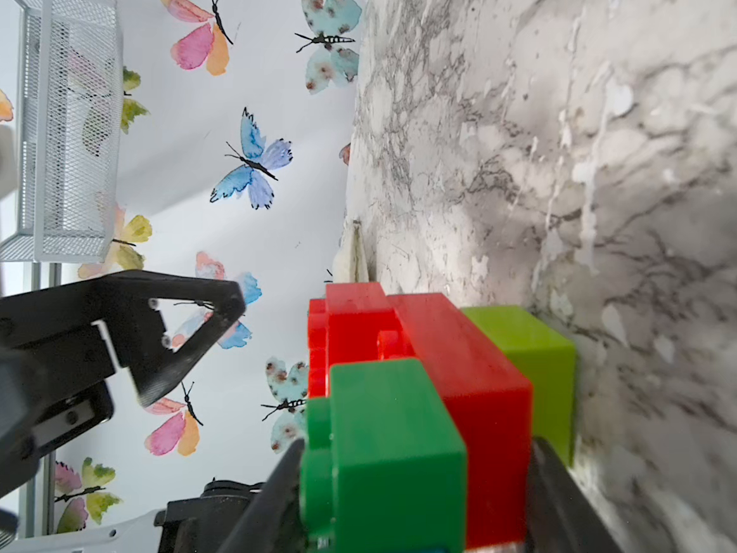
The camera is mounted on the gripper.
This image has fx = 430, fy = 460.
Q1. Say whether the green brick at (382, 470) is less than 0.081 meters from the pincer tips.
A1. Yes.

